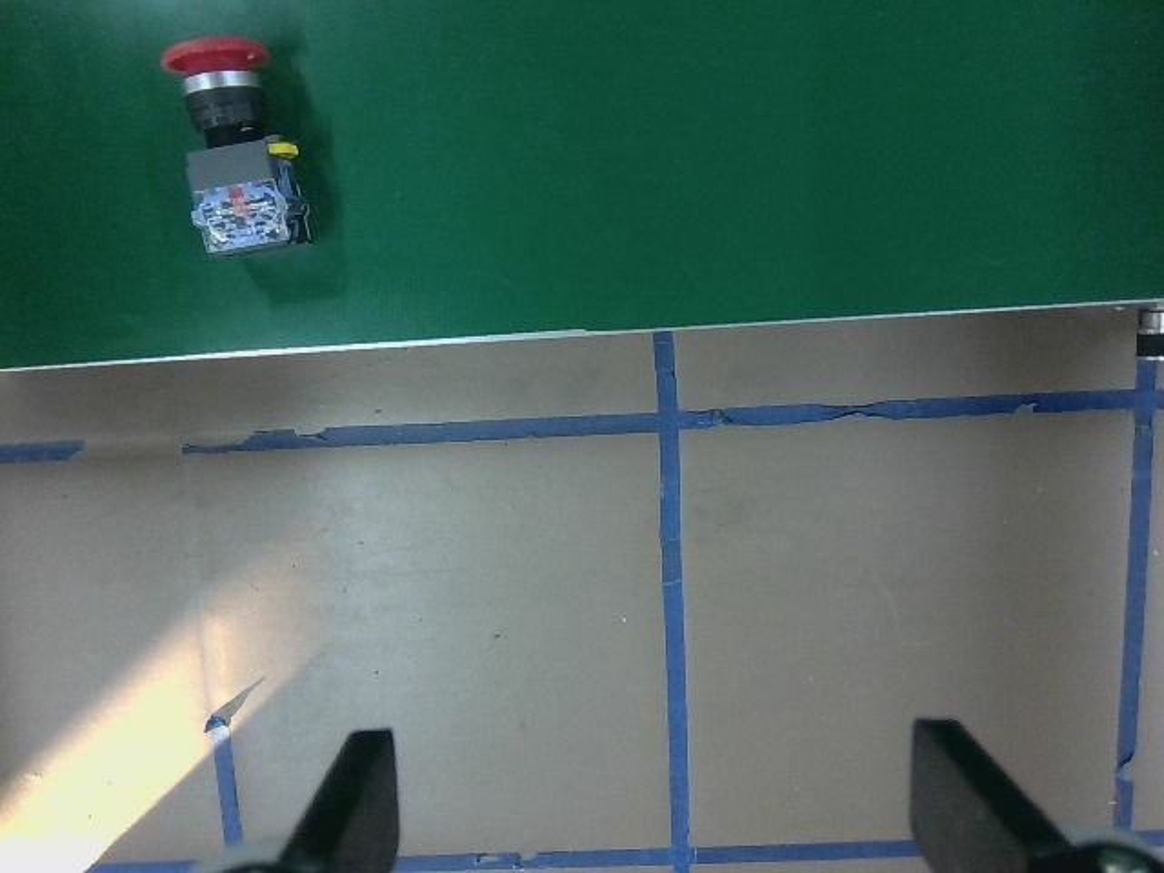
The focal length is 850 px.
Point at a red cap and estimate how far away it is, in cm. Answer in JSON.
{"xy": [211, 53], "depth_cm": 32.4}
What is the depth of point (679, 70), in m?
0.336
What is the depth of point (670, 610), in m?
0.441
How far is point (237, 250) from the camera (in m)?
0.336
